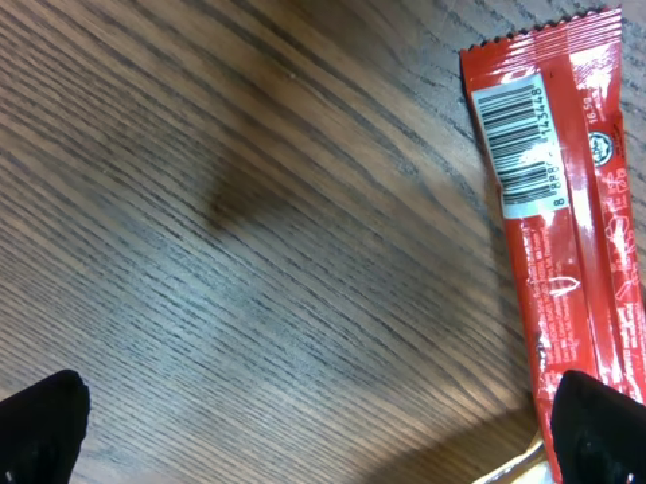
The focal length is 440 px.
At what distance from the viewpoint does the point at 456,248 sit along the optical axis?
0.124m

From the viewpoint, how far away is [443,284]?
12.9cm

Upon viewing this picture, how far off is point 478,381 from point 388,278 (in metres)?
0.047

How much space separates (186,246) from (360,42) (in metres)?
0.074

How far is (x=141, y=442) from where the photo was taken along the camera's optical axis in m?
0.162

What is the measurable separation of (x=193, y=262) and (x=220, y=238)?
0.012 metres

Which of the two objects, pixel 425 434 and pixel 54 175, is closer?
pixel 54 175

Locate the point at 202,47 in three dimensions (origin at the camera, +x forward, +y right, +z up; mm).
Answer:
(109, -30, 49)

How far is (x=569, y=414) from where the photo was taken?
0.271 feet

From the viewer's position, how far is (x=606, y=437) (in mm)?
73

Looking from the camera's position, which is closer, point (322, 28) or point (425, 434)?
point (322, 28)

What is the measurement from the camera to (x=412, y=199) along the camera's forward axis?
0.394ft

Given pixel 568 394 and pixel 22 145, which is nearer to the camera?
pixel 568 394

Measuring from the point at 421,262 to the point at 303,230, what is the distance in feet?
0.116

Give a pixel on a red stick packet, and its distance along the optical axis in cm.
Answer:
(561, 230), 11.3 cm

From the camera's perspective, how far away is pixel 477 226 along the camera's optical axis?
12.2 centimetres

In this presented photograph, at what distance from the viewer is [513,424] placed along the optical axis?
0.146m

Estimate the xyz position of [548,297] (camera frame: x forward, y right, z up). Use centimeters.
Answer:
(11.9, 6.1, -1.5)
